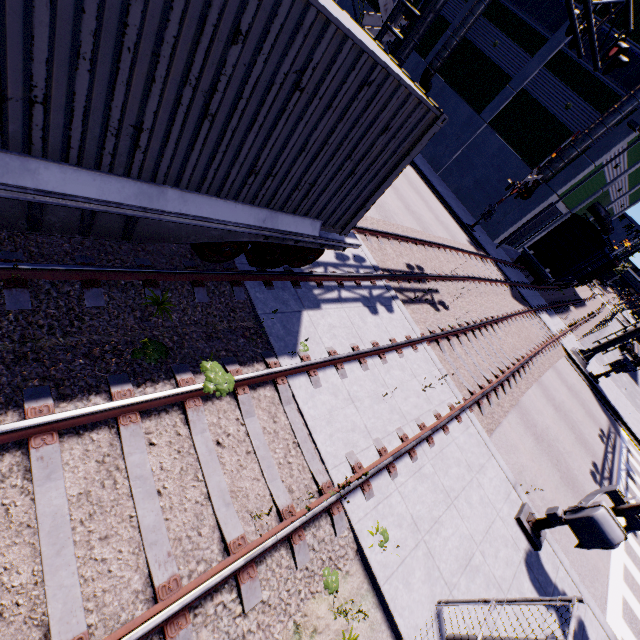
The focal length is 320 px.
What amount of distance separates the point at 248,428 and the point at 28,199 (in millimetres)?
3667

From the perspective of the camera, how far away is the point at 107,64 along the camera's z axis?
2.78m

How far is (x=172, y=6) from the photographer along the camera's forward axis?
263cm

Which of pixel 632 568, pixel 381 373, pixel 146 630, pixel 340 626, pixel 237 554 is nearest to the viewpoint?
pixel 146 630

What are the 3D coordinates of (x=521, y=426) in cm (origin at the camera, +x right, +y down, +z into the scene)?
(664, 351, 1055)

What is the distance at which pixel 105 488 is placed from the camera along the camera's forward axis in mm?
3414

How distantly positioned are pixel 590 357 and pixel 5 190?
83.6ft

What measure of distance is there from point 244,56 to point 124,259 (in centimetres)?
342

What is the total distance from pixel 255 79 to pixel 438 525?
7218mm

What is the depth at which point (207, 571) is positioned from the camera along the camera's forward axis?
342cm

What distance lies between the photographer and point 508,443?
30.9 feet

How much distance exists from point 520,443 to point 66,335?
11.6m

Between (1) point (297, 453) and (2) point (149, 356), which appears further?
(1) point (297, 453)

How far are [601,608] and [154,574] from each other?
33.9 feet

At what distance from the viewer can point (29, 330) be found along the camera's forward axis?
3.87m

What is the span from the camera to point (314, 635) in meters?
3.83

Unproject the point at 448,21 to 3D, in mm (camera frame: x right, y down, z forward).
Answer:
(10861, -25230, 27047)

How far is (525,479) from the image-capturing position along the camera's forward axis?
8836 mm

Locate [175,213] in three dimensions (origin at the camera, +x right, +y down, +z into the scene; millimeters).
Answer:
(-1866, -1375, 4133)

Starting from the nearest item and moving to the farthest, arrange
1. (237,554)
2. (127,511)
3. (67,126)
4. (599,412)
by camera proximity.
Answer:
(67,126) → (127,511) → (237,554) → (599,412)

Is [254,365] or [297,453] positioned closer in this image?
[297,453]

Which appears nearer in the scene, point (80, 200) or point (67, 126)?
point (67, 126)

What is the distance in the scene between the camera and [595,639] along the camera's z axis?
645 cm
